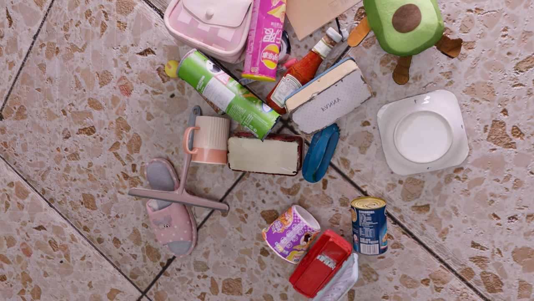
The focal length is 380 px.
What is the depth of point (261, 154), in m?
0.83
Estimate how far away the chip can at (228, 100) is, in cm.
81.6
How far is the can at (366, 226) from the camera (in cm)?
83.7
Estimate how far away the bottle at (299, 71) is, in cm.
81.3
